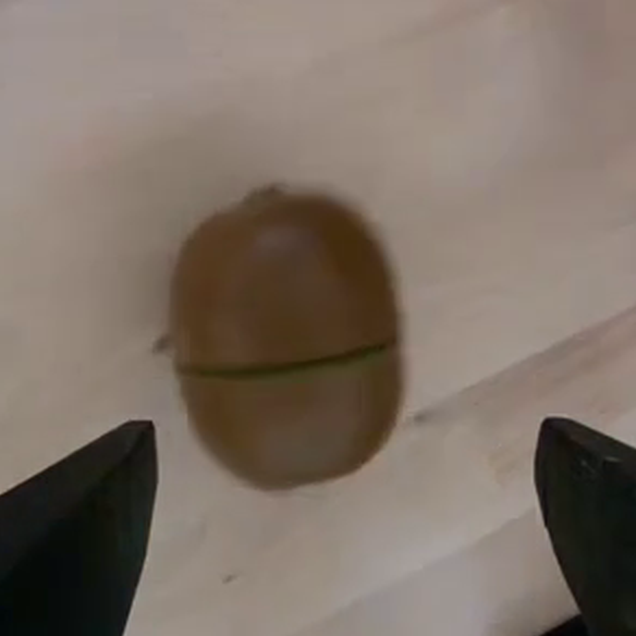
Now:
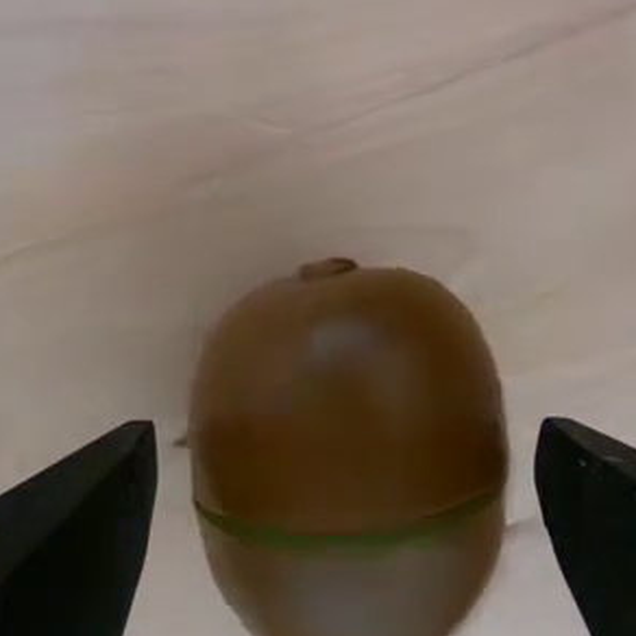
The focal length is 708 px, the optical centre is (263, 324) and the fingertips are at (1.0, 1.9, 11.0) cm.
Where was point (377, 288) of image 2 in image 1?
[303, 202]
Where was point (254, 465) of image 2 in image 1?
[213, 325]
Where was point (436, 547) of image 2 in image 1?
[352, 376]
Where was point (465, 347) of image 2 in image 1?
[370, 241]
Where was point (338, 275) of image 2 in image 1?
[275, 195]
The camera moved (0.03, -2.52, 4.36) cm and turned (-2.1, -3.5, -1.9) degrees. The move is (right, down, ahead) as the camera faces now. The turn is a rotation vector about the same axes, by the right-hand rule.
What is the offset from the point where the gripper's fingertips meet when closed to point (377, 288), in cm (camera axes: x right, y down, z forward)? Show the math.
In image 1: (303, 202)
Lens distortion: small
Without the rotation = (303, 202) rotated by (2.1, 3.5, 1.9) degrees = (352, 176)
Parallax in y = 176 - 288 = -112 px
Pixels from centre = 176 - 324 = -148 px
Depth = (focal length × move down - pixels from centre × move ahead) / parallax = (708 × (-2.52) - (-148) × 4.36) / (-112) = (-1784.16 - (-645.28)) / (-112) = -1138.88 / (-112) = 10.2 cm
Right of the camera = (x - centre x) × depth / focal length = (377 - 263) × 10.2 / 708 = 1.6 cm
Down from the camera = (y - centre y) × depth / focal length = (288 - 324) × 10.2 / 708 = -0.5 cm
Offset = (right, down, depth) - fingertips = (1.6, -0.5, 10.2) - (1.0, 1.9, 11.0) = (0.6, -2.4, -0.8) cm
Between the fingers? no
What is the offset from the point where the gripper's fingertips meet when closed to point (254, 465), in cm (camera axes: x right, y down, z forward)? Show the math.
In image 1: (213, 325)
Lens distortion: small
Without the rotation = (213, 325) rotated by (2.1, 3.5, 1.9) degrees = (257, 298)
Parallax in y = 298 - 465 = -167 px
Pixels from centre = 298 - 324 = -26 px
Depth = (focal length × move down - pixels from centre × move ahead) / parallax = (708 × (-2.52) - (-26) × 4.36) / (-167) = (-1784.16 - (-113.36)) / (-167) = -1670.8 / (-167) = 10.0 cm
Right of the camera = (x - centre x) × depth / focal length = (254 - 263) × 10.0 / 708 = -0.1 cm
Down from the camera = (y - centre y) × depth / focal length = (465 - 324) × 10.0 / 708 = 2.0 cm
Offset = (right, down, depth) - fingertips = (-0.1, 2.0, 10.0) - (1.0, 1.9, 11.0) = (-1.1, 0.1, -1.0) cm
Between the fingers? yes
